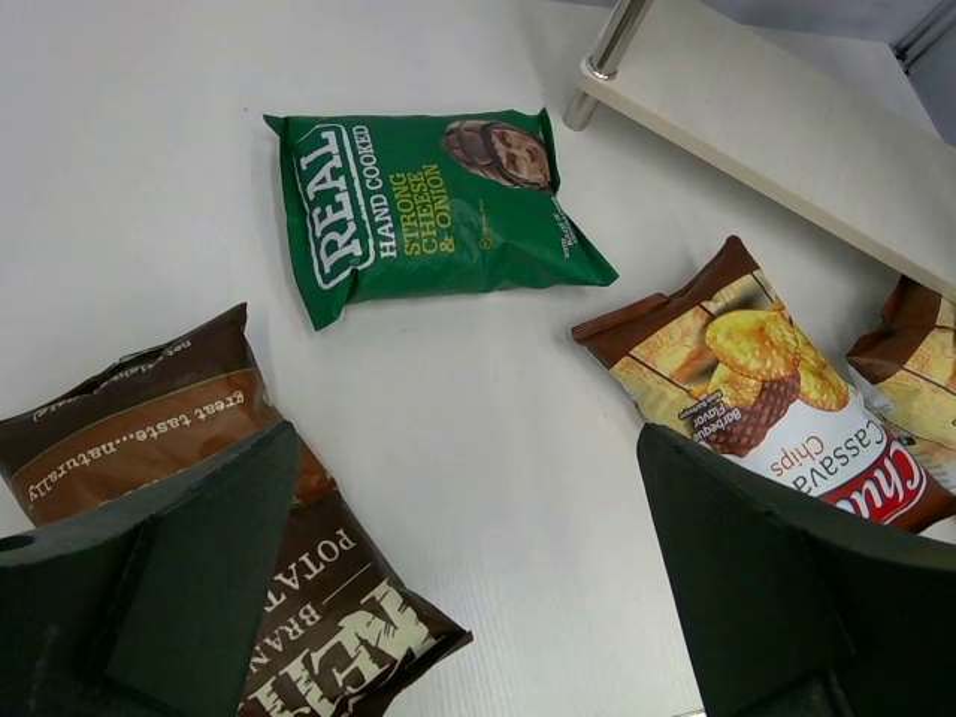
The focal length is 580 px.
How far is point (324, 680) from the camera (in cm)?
30.5
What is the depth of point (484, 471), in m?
0.421
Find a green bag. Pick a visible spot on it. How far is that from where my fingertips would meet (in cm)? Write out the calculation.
Where the fingertips would meet: pixel (472, 439), depth ≈ 14.9 cm
Green bag: pixel (407, 205), depth ≈ 41.1 cm
Forward = object depth - fingertip depth = 41.1 - 14.9 = 26.2 cm
Right of the fingertips ≈ -5.0 cm
Down from the fingertips ≈ -13.1 cm
Distance = √(forward² + right² + down²) = √(26.2² + (-5.0)² + (-13.1)²) = 29.7 cm
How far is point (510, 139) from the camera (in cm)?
47.5
